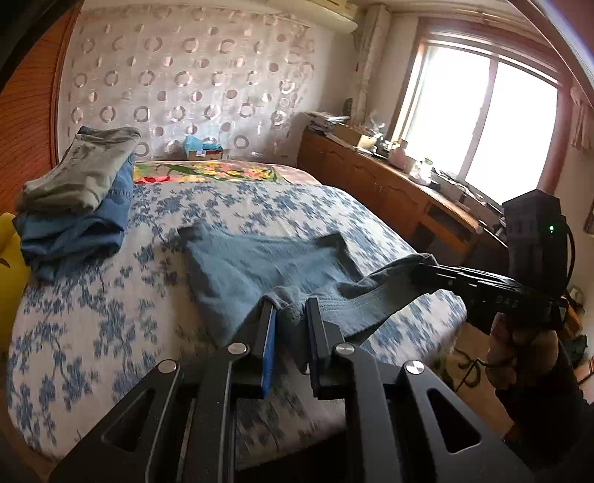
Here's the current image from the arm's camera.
Operator: Does the cluttered wooden cabinet at 389,178 appear deeper in the image than point 134,192? Answer in JSON.
Robot: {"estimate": true}
Operator: What depth does the camera see point 458,152 at? (Unit: meters) Answer in JSON.
Robot: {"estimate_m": 1.38}
Operator: Would point 374,63 be farther from the viewpoint than point 260,230? Answer in JSON.
Robot: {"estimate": true}
Operator: Camera distance of point 403,355? (Unit: meters) Answer in JSON.
Robot: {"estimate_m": 0.23}
Operator: What's the camera depth reading for point 343,148? (Unit: meters) Answer in JSON.
Robot: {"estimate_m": 1.83}
Operator: distance camera point 289,438
(Unit: meters) Answer in JSON.
Robot: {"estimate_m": 0.14}
